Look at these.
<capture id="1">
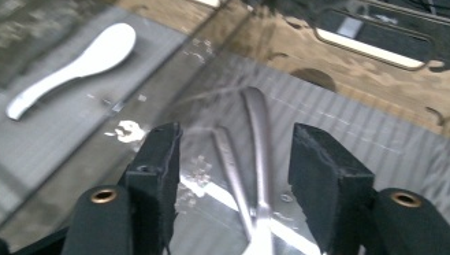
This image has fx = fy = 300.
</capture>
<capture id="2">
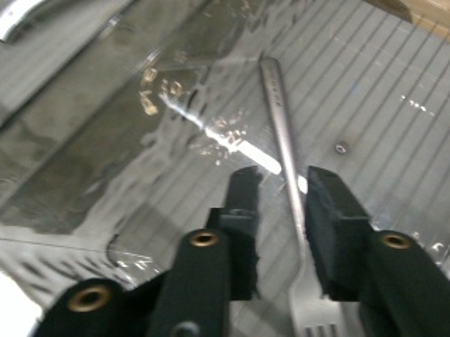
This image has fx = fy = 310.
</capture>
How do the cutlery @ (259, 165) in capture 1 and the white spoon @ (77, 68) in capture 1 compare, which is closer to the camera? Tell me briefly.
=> Looks like the cutlery.
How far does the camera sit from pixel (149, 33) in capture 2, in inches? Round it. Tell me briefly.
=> I'd estimate 5 inches.
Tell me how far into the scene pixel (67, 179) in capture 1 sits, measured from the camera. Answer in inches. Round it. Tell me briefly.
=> Maybe 6 inches.
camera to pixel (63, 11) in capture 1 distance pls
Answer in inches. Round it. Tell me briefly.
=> 12 inches.
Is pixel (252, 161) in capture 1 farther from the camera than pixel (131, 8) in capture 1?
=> No
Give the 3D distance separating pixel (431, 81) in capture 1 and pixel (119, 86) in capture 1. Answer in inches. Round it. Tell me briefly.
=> The distance is about 10 inches.
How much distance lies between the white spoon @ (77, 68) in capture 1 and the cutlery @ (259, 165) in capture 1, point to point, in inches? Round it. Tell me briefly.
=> About 8 inches.
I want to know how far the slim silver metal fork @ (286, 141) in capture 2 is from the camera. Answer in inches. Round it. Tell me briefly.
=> Roughly 7 inches.
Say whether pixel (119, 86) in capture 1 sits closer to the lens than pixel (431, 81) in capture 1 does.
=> No
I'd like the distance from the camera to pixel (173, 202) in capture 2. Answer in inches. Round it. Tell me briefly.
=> Looks like 7 inches.
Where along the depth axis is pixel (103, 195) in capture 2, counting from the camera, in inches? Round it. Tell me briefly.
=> Pixel (103, 195) in capture 2 sits about 6 inches away.
